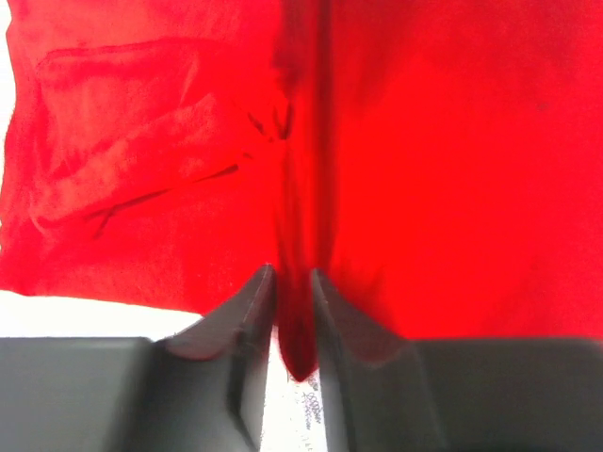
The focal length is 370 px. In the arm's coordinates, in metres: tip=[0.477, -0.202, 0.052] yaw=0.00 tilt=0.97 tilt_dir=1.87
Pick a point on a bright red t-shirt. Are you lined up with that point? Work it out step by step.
Bright red t-shirt: at (453, 141)
Going straight down, the gripper lands at: (297, 272)
Offset right in the image ≈ 0.061 m
Offset up in the image ≈ 0.053 m
Image right, in the arm's axes = (cos(yaw), sin(yaw)) = (cos(0.00), sin(0.00)) = (1.000, 0.000)
Image up, in the arm's axes = (-sin(yaw), cos(yaw)) = (0.000, 1.000)
Move = offset right × image right + offset up × image up = 0.061 × (1.000, 0.000) + 0.053 × (0.000, 1.000) = (0.061, 0.053) m
New position = tip + move = (0.477, -0.202) + (0.061, 0.053) = (0.538, -0.149) m
Distance to move = √(0.061² + 0.053²) = 0.081 m
Lined up (within 0.02 m)? 0.081 ≥ 0.02, so no
